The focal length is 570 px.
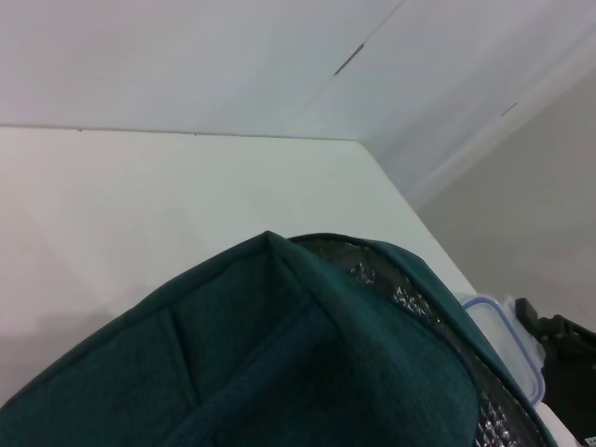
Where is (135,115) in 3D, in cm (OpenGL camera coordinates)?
(-13.2, 9.4, -48.2)

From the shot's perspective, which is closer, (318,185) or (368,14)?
(368,14)

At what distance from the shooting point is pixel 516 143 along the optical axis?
5.462 feet

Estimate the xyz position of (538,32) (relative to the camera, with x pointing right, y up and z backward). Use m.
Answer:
(0.398, 0.314, -0.925)

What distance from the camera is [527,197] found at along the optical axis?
167.1 centimetres

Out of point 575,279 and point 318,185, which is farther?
point 575,279

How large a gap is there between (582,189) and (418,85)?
1009 mm

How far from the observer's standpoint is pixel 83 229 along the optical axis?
394 mm

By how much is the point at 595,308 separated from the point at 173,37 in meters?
1.570

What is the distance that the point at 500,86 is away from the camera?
108.0cm

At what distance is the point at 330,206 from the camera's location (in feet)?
2.207

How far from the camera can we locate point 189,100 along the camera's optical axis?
0.509m

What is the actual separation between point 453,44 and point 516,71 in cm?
35.4

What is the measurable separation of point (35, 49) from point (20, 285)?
149 millimetres

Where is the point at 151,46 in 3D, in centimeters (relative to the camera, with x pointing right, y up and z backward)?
(-10.4, 13.3, -42.0)

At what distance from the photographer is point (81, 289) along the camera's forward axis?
361 mm

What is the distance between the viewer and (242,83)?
0.535 m

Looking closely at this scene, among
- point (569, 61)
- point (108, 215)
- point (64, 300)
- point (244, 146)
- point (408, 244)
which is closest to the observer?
point (64, 300)

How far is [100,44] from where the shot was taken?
39.0 cm

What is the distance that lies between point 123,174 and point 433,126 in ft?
2.368

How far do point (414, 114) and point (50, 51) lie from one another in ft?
2.142

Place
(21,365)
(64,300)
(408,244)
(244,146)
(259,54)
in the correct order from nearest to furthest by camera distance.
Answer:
(21,365)
(64,300)
(259,54)
(244,146)
(408,244)

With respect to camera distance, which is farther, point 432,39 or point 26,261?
point 432,39
